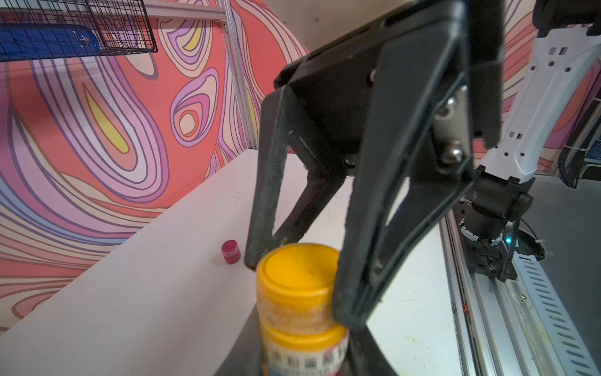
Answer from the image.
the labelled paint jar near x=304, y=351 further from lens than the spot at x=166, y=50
No
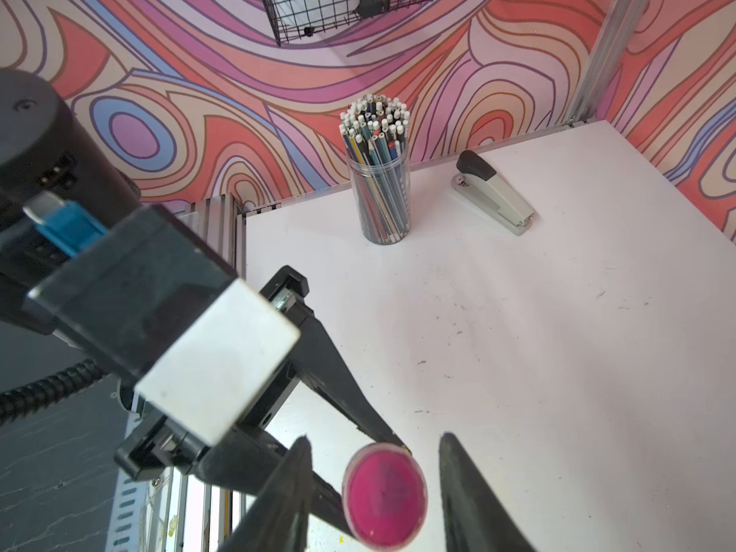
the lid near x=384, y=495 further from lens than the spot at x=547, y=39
No
